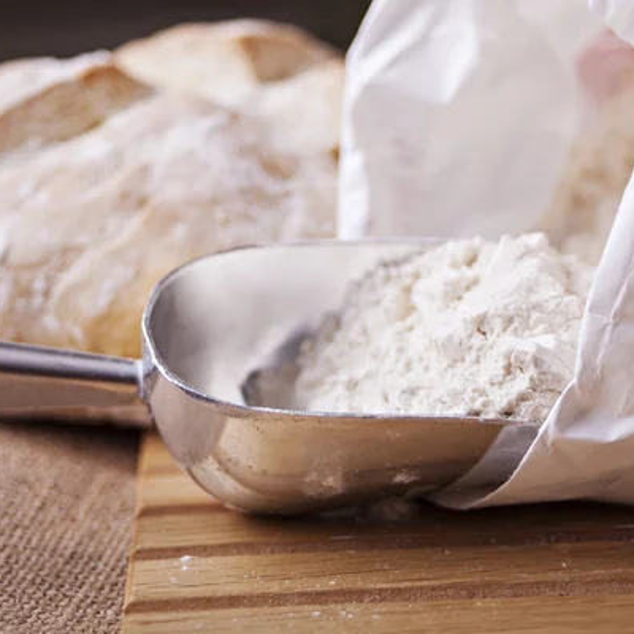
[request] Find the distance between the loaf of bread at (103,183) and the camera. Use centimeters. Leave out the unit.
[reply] 59.2
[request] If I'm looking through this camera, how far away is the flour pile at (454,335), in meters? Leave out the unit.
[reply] 0.460
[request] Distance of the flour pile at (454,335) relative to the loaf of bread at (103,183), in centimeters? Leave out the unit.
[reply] 18.4
